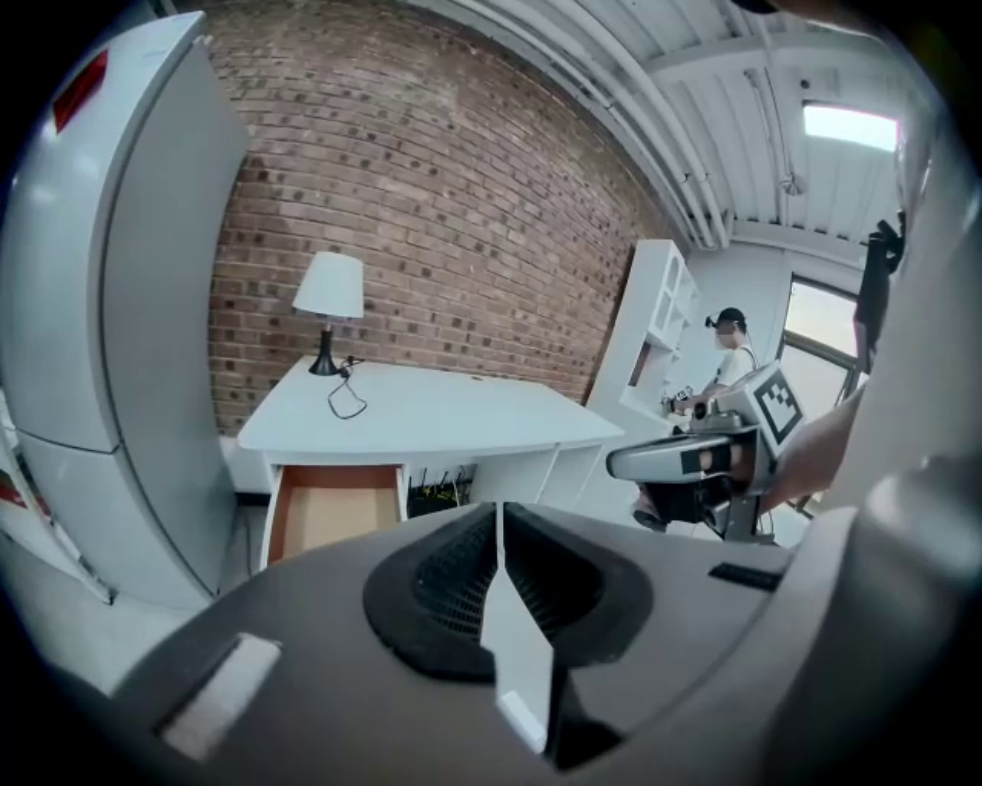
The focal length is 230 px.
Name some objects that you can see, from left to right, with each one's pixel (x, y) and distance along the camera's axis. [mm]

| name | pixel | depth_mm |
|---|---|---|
| white table lamp | [332, 284] | 543 |
| white shelf unit | [557, 476] | 1173 |
| white shelf unit | [660, 301] | 1327 |

